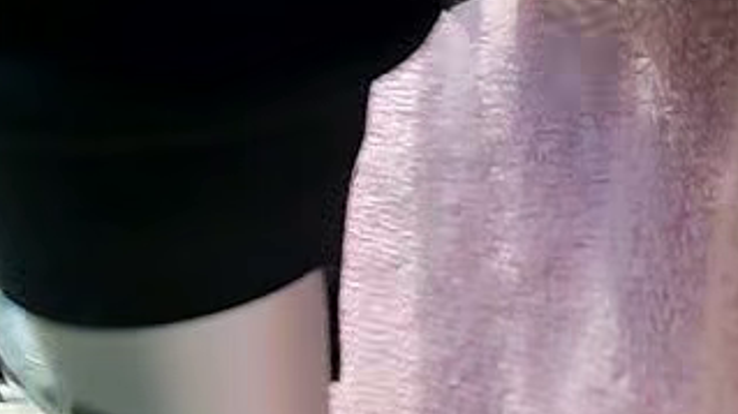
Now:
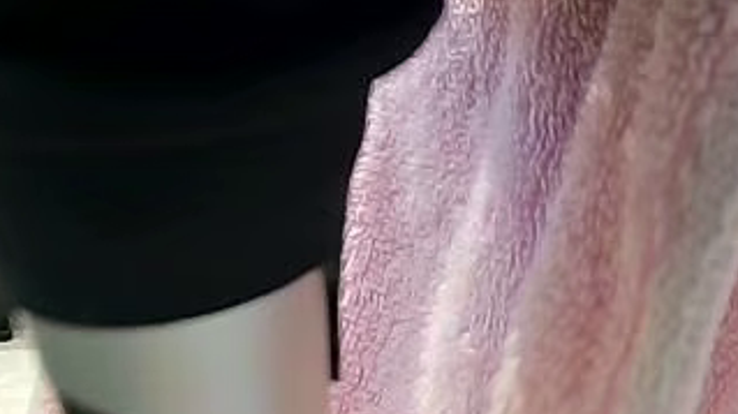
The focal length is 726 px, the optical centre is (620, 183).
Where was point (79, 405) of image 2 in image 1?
on the gripper
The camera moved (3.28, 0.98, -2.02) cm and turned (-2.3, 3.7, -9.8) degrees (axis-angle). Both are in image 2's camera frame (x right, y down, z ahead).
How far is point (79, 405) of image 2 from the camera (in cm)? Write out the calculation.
Same point in image 1: it moves with the camera, so can't triangulate
Estimated depth ≈ 6.6 cm
